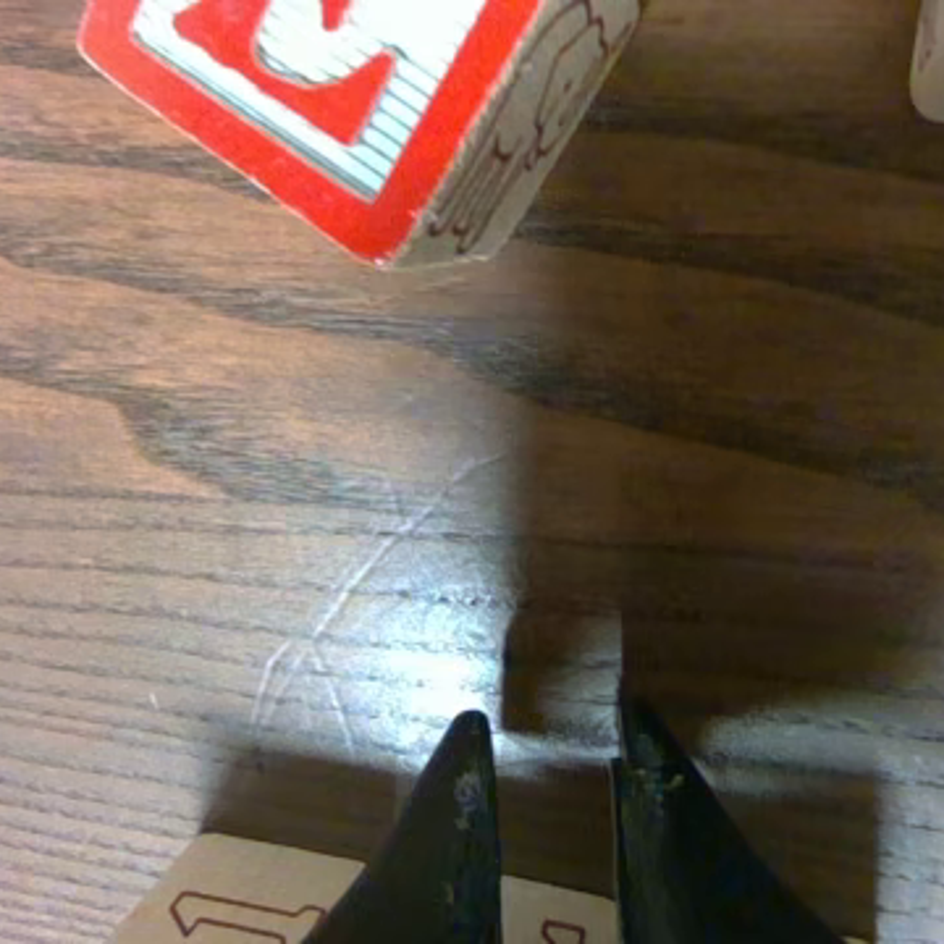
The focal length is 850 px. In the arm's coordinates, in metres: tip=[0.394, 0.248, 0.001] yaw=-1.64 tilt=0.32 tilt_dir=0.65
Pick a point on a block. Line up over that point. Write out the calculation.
Block: pixel (389, 106)
Where the gripper would land: (543, 740)
Offset right in the picture ≈ -0.004 m
Offset up in the picture ≈ 0.065 m
Picture right, in the arm's axes = (cos(yaw), sin(yaw)) = (cos(-1.64), sin(-1.64)) = (-0.069, -0.998)
Picture up, in the arm's axes = (-sin(yaw), cos(yaw)) = (0.998, -0.069)
Move = offset right × picture right + offset up × picture up = -0.004 × (-0.069, -0.998) + 0.065 × (0.998, -0.069) = (0.065, 0.000) m
Target = tip + move = (0.394, 0.248) + (0.065, 0.000) = (0.459, 0.248) m
Distance to move = √(0.065² + 0.000²) = 0.065 m
Already lined up (within 0.02 m)? 0.065 ≥ 0.02, so no
